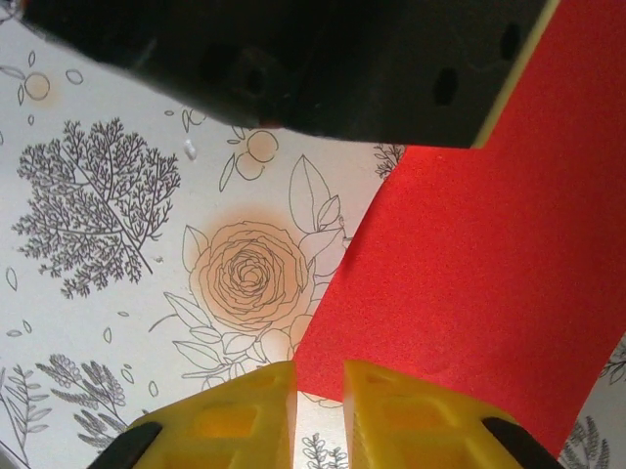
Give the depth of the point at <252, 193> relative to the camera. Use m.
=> Roughly 0.130 meters.
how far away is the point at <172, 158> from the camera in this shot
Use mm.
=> Somewhere near 130 millimeters.
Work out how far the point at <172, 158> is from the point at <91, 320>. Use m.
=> 0.065 meters or so.
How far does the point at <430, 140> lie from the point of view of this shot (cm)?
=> Roughly 6.1 centimeters from the viewpoint.
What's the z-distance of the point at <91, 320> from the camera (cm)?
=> Roughly 13.5 centimeters.
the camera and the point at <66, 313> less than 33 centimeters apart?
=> yes
